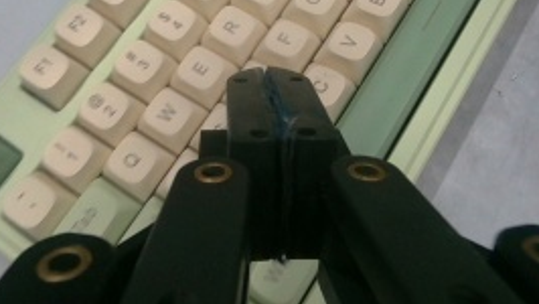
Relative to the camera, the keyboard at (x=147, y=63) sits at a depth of 5.7 inches.
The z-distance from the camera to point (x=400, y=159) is 5.5 inches.
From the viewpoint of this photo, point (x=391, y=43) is 5.8 inches away.
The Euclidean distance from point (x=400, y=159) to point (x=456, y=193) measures 1.2 inches.
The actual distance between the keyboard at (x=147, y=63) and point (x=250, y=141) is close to 3.0 inches.
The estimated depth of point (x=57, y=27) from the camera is 5.8 inches.
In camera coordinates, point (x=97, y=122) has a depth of 5.5 inches.
